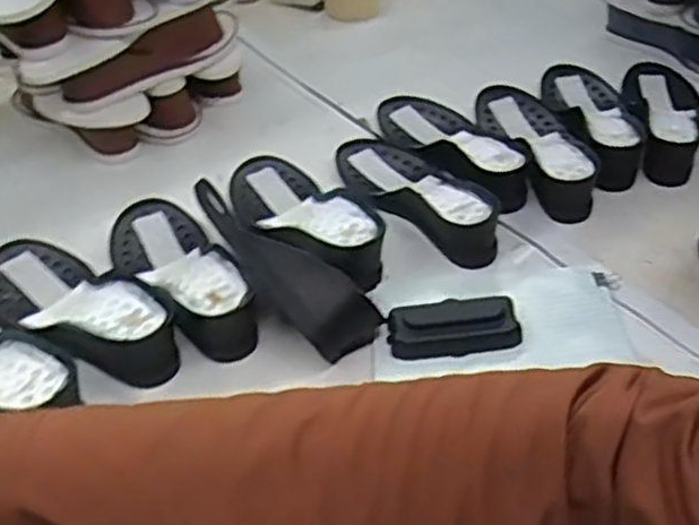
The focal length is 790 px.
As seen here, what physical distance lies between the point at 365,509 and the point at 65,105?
2.419 ft

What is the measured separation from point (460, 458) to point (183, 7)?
2.496 ft

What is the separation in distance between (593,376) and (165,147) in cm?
73.9

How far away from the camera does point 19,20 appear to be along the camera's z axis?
2.672ft

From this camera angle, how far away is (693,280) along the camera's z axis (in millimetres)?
711

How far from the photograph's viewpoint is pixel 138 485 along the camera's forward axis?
0.963 ft

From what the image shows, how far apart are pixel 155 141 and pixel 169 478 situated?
72.4 cm

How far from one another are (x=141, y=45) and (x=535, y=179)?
1.525 feet

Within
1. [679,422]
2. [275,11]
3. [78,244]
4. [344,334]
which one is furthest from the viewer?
[275,11]

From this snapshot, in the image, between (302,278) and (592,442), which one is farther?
(302,278)

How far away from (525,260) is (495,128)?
0.219 m

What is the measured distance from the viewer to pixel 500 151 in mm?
814

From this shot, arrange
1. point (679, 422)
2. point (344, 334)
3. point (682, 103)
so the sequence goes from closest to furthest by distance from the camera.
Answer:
point (679, 422)
point (344, 334)
point (682, 103)

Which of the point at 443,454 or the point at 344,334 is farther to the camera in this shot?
the point at 344,334

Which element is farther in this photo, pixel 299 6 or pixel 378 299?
pixel 299 6

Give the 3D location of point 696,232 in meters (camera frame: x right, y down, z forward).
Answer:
(0.340, -0.029, 0.752)

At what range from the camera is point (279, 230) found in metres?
0.777

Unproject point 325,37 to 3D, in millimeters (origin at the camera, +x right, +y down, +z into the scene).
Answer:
(-36, -342, 1205)

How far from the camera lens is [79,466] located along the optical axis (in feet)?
0.971

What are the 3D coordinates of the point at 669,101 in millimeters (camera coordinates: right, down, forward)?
(385, -194, 922)

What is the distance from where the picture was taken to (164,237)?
813mm

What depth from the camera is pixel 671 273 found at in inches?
28.42

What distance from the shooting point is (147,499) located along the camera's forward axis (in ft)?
0.962
